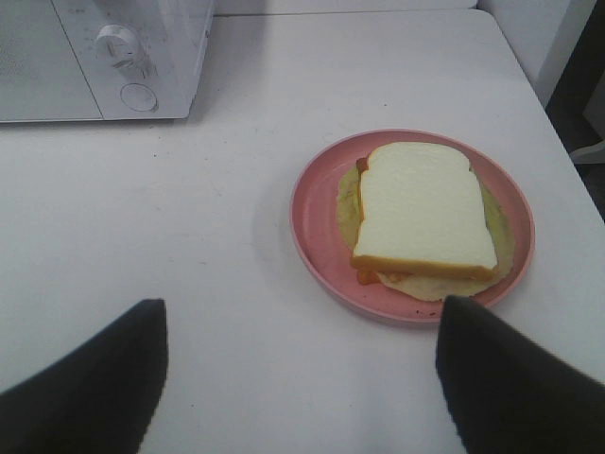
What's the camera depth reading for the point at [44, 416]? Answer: Roughly 0.068 m.
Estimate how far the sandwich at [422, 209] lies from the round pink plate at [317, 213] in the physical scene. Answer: Roughly 0.099 m.
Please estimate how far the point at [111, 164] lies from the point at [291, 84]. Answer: Roughly 0.231 m.
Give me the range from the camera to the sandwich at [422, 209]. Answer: Roughly 0.384 m.
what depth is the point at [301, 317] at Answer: Roughly 0.380 m.
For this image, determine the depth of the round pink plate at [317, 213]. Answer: Roughly 0.437 m.
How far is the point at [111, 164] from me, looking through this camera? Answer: Roughly 0.500 m.
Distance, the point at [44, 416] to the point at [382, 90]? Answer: Roughly 0.549 m.
